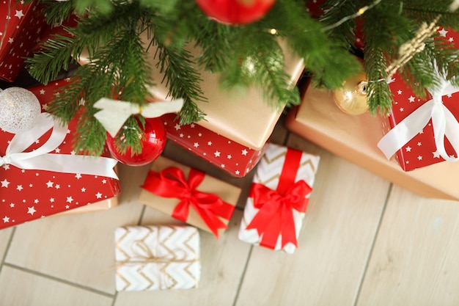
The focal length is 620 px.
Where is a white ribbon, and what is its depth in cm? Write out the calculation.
Position in the image: (127, 109)
Endpoints: (94, 116), (182, 105)
Apparent size = sqrt((182 - 94)**2 + (116 - 105)**2) = 89 px
Real size ~ 10.4 cm
Distance = focal length * real size / apparent size = 620 * 10.4 / 89 = 72.4 cm
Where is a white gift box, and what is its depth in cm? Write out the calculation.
Position in the image: (272, 182)
Endpoints: (257, 243), (291, 150)
Apparent size = sqrt((291 - 257)**2 + (243 - 150)**2) = 99 px
Real size ~ 17.7 cm
Distance = focal length * real size / apparent size = 620 * 17.7 / 99 = 110.8 cm
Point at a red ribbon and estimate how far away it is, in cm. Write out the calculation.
Position in the image: (280, 204)
Endpoints: (266, 246), (297, 150)
Apparent size = sqrt((297 - 266)**2 + (246 - 150)**2) = 101 px
Real size ~ 17.8 cm
Distance = focal length * real size / apparent size = 620 * 17.8 / 101 = 109.3 cm
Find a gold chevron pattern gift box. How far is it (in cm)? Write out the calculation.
Position in the image: (278, 198)
Endpoints: (264, 245), (293, 150)
Apparent size = sqrt((293 - 264)**2 + (245 - 150)**2) = 99 px
Real size ~ 17.7 cm
Distance = focal length * real size / apparent size = 620 * 17.7 / 99 = 110.8 cm
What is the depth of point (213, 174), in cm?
115.2
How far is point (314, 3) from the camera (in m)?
0.92
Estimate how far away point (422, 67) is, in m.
0.76
